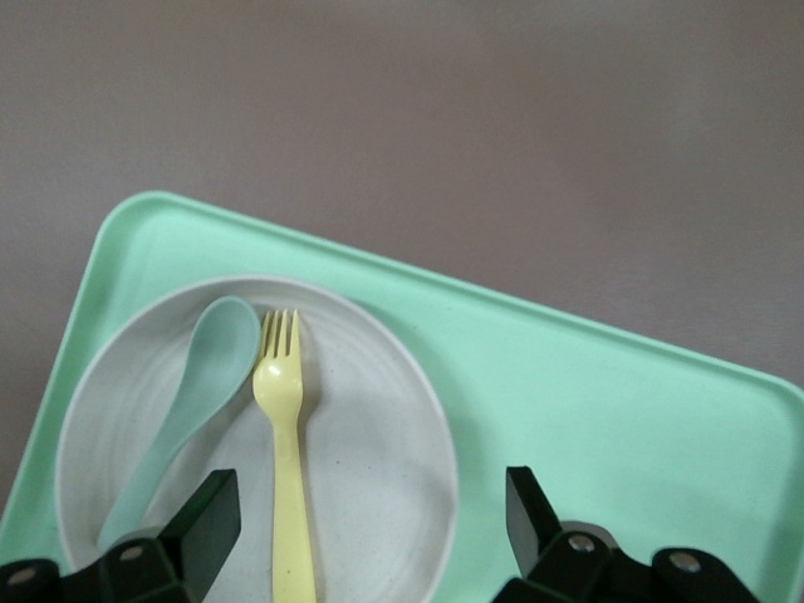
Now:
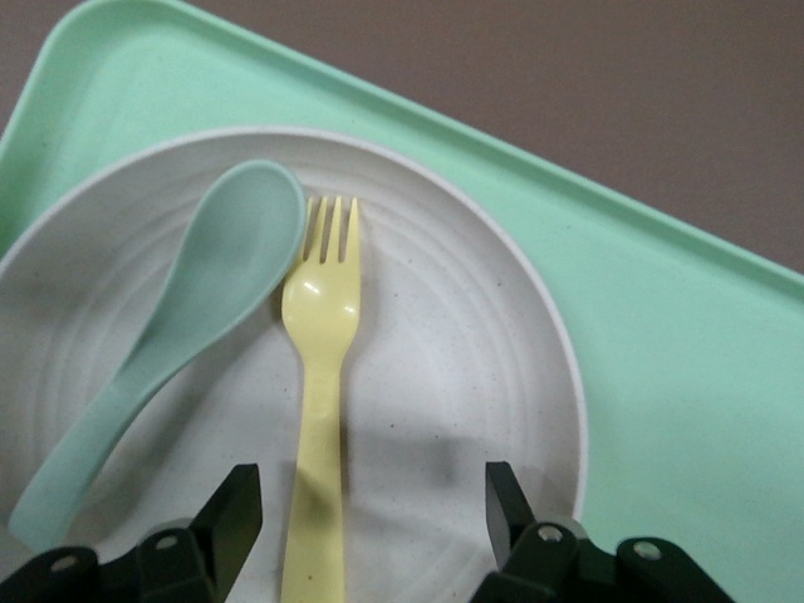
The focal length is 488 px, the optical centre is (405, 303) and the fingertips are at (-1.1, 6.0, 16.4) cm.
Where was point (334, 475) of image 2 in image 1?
[297, 499]
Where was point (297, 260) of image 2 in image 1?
[259, 357]
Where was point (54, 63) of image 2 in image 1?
[105, 243]
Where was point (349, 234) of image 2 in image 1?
[292, 335]
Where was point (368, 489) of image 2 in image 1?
[326, 507]
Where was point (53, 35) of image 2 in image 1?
[103, 228]
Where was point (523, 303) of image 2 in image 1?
[408, 371]
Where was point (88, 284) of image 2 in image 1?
[134, 383]
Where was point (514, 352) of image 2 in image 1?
[413, 404]
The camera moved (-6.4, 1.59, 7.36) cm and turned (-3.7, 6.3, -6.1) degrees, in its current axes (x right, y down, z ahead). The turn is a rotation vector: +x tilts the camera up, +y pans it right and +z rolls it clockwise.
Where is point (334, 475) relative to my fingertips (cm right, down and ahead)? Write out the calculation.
Match in image 1: (297, 499)
Lens distortion: small
With the camera's turn undone = (297, 499) rotated by (3.7, -6.3, 6.1) degrees = (223, 454)
Parallax in x = 223 - 334 = -111 px
Pixels from centre = 223 - 405 = -182 px
Depth = (focal length * move right - pixels from centre * move ahead) / parallax = (488 * (-6.4) - (-182) * 7.36) / (-111) = (-3123.2 - (-1339.52)) / (-111) = -1783.68 / (-111) = 16.1 cm
Right of the camera = (x - centre x) * depth / focal length = (334 - 405) * 16.1 / 488 = -2.3 cm
Down from the camera = (y - centre y) * depth / focal length = (475 - 303) * 16.1 / 488 = 5.7 cm
Offset = (right, down, depth) - fingertips = (-2.3, 5.7, 16.1) - (-1.1, 6.0, 16.4) = (-1.2, -0.3, -0.3) cm
Would closing now pinch that exact spot? yes
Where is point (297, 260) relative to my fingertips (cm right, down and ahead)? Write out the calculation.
Match in image 1: (259, 357)
Lens distortion: small
With the camera's turn undone = (259, 357) rotated by (3.7, -6.3, 6.1) degrees = (196, 308)
Parallax in x = 196 - 297 = -101 px
Pixels from centre = 196 - 405 = -209 px
Depth = (focal length * move right - pixels from centre * move ahead) / parallax = (488 * (-6.4) - (-209) * 7.36) / (-101) = (-3123.2 - (-1538.24)) / (-101) = -1584.96 / (-101) = 15.7 cm
Right of the camera = (x - centre x) * depth / focal length = (297 - 405) * 15.7 / 488 = -3.5 cm
Down from the camera = (y - centre y) * depth / focal length = (260 - 303) * 15.7 / 488 = -1.4 cm
Offset = (right, down, depth) - fingertips = (-3.5, -1.4, 15.7) - (-1.1, 6.0, 16.4) = (-2.4, -7.4, -0.7) cm
Would closing now pinch that exact spot? no
